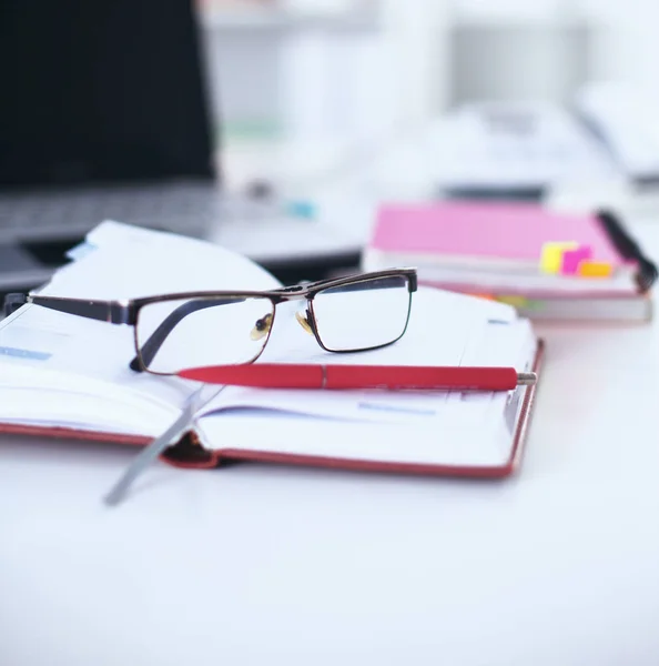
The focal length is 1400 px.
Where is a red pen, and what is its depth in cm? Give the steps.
Pixel: (361, 376)
Edges: (178, 373), (534, 380)
Size in the image = √((534 - 178)² + (380 - 373)²) = 356 px
Actual size ≈ 14.1 cm
Depth = focal length · actual size / size in the image = 1400 · 14.1 / 356 = 55.4 cm
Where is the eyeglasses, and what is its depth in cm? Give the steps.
Pixel: (251, 319)
Edges: (14, 302), (411, 305)
Size in the image = √((411 - 14)² + (305 - 302)²) = 397 px
Actual size ≈ 16.5 cm
Depth = focal length · actual size / size in the image = 1400 · 16.5 / 397 = 58.2 cm
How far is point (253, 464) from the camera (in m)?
0.560
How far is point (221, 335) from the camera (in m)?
0.589
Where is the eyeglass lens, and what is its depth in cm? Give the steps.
Pixel: (202, 332)
Edges: (137, 341), (272, 321)
Size in the image = √((272 - 137)² + (341 - 321)²) = 136 px
Actual size ≈ 5.7 cm
Depth = focal length · actual size / size in the image = 1400 · 5.7 / 136 = 58.7 cm
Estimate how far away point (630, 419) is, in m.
0.607
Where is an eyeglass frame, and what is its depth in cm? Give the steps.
Pixel: (275, 298)
Edges: (6, 304), (415, 288)
Size in the image = √((415 - 6)² + (304 - 288)²) = 409 px
Actual size ≈ 16.1 cm
Depth = focal length · actual size / size in the image = 1400 · 16.1 / 409 = 55.1 cm
